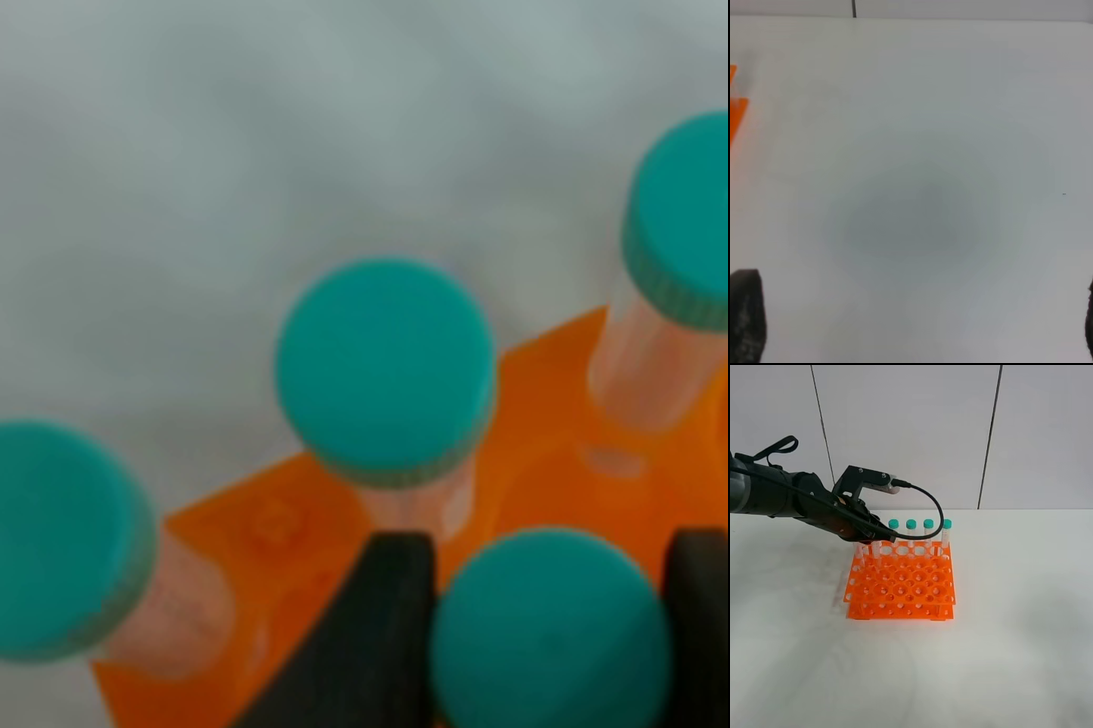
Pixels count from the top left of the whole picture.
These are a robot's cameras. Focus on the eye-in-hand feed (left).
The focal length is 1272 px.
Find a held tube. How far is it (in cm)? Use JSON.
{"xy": [548, 655], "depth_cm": 10.9}
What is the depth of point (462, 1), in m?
0.25
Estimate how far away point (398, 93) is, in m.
0.24
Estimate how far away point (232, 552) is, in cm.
16.4
